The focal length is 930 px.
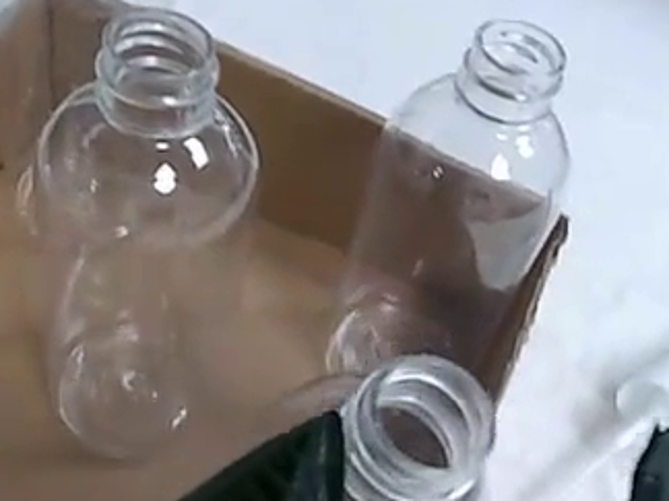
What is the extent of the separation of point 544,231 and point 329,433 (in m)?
0.086

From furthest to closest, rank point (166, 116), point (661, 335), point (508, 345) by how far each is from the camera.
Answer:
point (661, 335) → point (508, 345) → point (166, 116)

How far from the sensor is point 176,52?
16.4cm

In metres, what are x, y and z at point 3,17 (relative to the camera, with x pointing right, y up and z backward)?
(-0.073, 0.051, -0.216)

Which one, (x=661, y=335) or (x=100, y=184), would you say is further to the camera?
(x=661, y=335)

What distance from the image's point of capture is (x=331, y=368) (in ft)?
0.838

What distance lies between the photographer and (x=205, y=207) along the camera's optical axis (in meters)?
0.178

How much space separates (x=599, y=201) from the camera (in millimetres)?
330

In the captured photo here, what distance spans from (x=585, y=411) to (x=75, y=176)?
165 millimetres

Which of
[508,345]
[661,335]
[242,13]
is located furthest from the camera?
[242,13]

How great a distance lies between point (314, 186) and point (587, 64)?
166 mm

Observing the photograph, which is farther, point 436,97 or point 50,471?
point 50,471

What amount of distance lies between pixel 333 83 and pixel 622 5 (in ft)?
0.509

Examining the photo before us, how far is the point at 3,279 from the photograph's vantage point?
0.264 m

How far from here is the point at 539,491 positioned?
0.816 feet

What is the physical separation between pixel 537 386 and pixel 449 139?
0.378 ft

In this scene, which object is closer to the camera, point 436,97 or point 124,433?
point 436,97

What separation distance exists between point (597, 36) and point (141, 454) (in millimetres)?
268

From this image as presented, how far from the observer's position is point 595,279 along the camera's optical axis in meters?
0.305

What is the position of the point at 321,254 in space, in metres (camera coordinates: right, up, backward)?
(-0.004, -0.001, -0.285)

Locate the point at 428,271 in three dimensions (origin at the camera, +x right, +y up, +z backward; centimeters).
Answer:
(2.0, -0.4, -20.0)

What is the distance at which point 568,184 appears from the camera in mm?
333

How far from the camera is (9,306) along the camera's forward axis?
0.848ft
